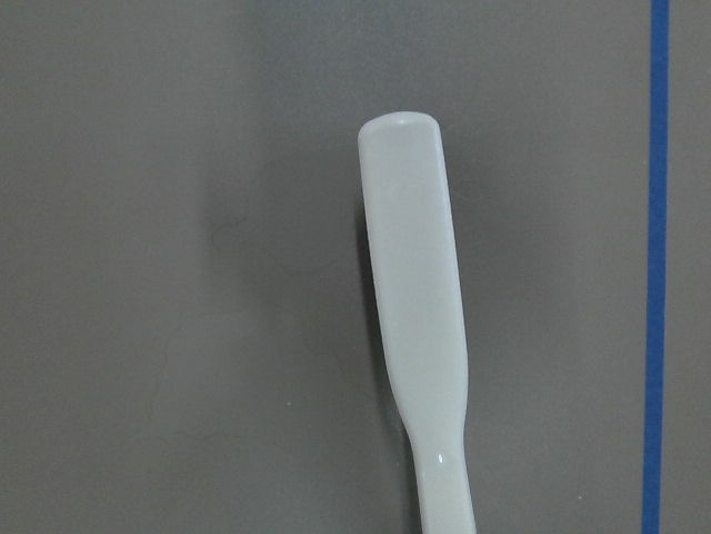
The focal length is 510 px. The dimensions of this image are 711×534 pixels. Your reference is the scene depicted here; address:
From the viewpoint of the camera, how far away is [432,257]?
239 millimetres

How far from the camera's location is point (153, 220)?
11.44 inches

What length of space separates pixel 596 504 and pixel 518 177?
19.2cm

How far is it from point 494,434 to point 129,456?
8.28 inches

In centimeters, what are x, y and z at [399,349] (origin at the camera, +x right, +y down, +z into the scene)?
(2.0, 4.0, 24.1)

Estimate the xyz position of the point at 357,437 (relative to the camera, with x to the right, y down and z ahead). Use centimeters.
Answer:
(0.0, 9.8, 29.4)

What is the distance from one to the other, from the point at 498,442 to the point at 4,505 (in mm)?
289

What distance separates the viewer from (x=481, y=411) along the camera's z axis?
0.29m

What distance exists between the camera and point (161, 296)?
0.29 metres

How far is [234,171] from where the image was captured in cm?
28.9

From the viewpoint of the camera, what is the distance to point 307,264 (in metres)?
0.29

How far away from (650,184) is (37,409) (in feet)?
1.22

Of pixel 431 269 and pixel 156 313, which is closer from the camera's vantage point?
pixel 431 269

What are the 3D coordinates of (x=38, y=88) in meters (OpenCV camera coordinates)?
(-0.180, -0.100, 0.289)

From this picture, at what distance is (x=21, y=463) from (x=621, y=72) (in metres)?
0.41

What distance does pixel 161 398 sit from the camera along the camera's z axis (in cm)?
29.5

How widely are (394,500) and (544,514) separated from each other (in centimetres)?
8.6

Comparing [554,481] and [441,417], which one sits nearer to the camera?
[441,417]

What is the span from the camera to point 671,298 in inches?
11.36

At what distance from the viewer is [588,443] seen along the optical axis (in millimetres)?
292

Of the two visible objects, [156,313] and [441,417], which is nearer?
[441,417]
